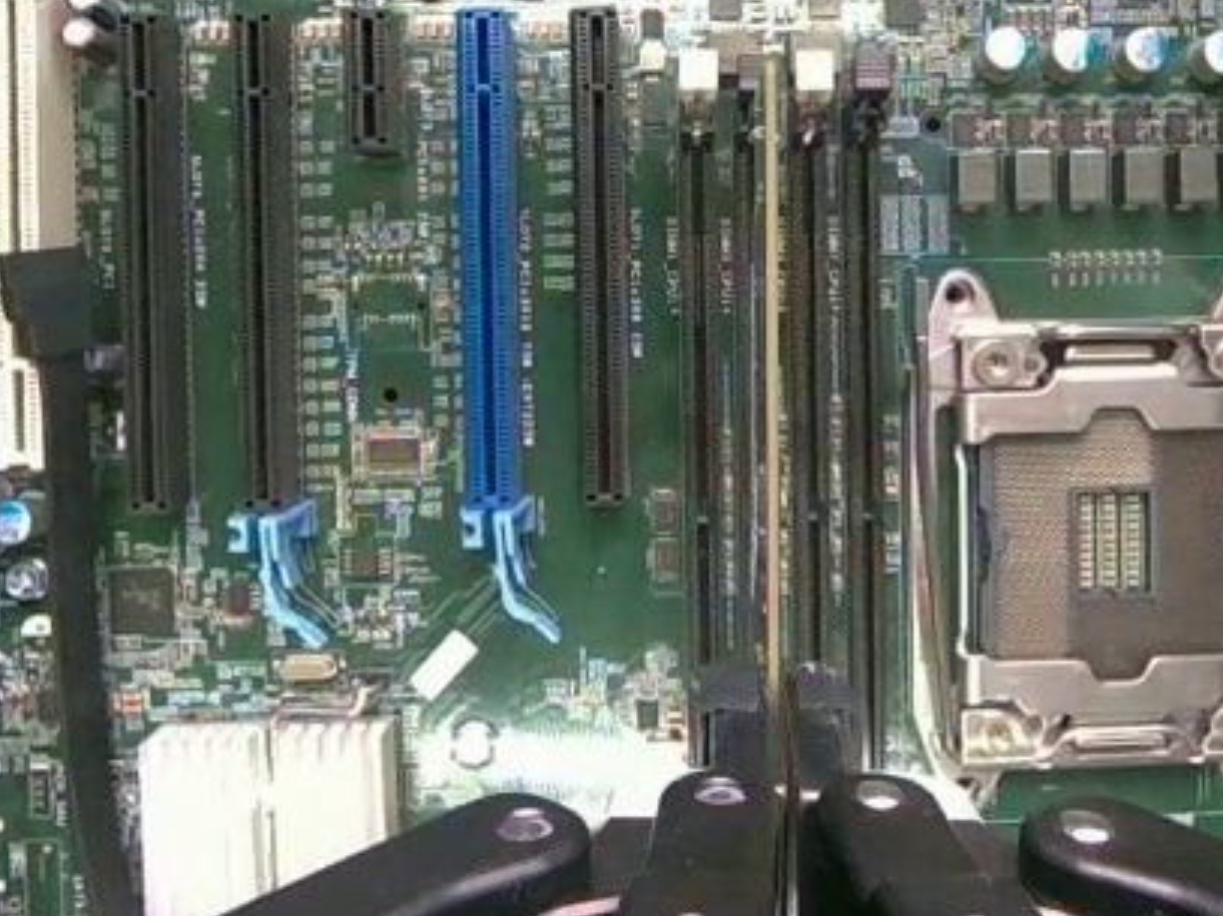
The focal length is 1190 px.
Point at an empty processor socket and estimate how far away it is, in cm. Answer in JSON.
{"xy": [1113, 527], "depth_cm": 22.5}
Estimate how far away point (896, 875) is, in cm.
9.4
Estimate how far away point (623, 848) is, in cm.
10.7
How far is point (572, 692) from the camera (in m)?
0.22
